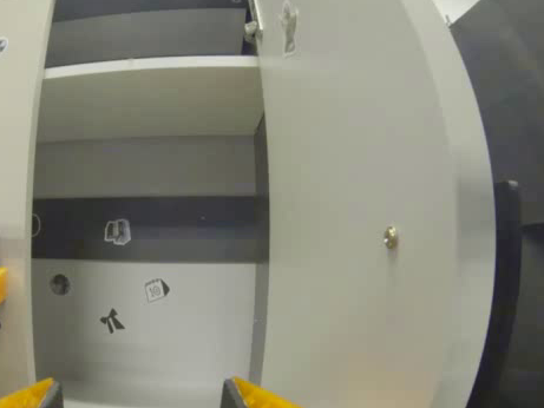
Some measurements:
I'm trying to tell which is farther from the camera, the point at (257, 40) or the point at (351, 210). Answer in a sentence.
Comparing the point at (257, 40) with the point at (351, 210), the object at greater depth is the point at (257, 40).
How much extra depth does the pale shelf located at (152, 94) have over the point at (405, 205)? Answer in a sentence.
The additional distance from the camera to the pale shelf located at (152, 94), beyond the point at (405, 205), is 11.1 inches.
Compute the depth of the point at (129, 362) in camera coordinates. Answer in a sentence.
Looking through the camera, the point at (129, 362) is about 20.0 inches away.
camera to the point at (82, 15) longer than camera to the point at (188, 383)? Write 1 for yes and 0 for no.
0
Quick check: how far is the pale shelf located at (152, 94) from the point at (296, 343)? Answer in a sentence.
Taking depth into account, the pale shelf located at (152, 94) and the point at (296, 343) are 12.8 inches apart.
How far into the scene is the point at (296, 343), counting from the camera? Tell me briefly.
The camera depth at the point at (296, 343) is 8.5 inches.
Based on this photo, what's the distance between the point at (257, 40) and the point at (188, 383)? Answer in a sentence.
The segment joining the point at (257, 40) and the point at (188, 383) has a length of 21.3 inches.
